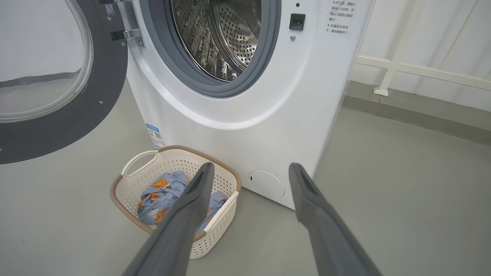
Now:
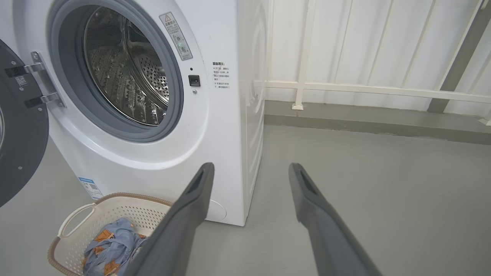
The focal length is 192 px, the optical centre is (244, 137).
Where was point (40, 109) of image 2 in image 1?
[123, 43]
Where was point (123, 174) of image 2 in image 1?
[188, 128]
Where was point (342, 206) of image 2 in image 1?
[426, 221]
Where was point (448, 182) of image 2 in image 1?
out of view
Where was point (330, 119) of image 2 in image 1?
[421, 114]
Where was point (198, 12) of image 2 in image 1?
out of view
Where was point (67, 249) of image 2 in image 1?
[128, 188]
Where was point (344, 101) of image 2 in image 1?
[442, 96]
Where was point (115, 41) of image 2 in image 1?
out of view
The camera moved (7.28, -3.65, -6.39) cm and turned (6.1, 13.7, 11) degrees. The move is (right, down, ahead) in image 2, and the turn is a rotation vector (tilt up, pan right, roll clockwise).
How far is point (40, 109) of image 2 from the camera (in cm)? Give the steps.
Same point in image 1: (123, 43)
Lens distortion: too large to triangulate
Depth ≈ 42.0 cm
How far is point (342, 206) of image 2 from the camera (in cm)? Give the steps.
Same point in image 1: (426, 221)
Lens distortion: too large to triangulate
Depth ≈ 64.5 cm
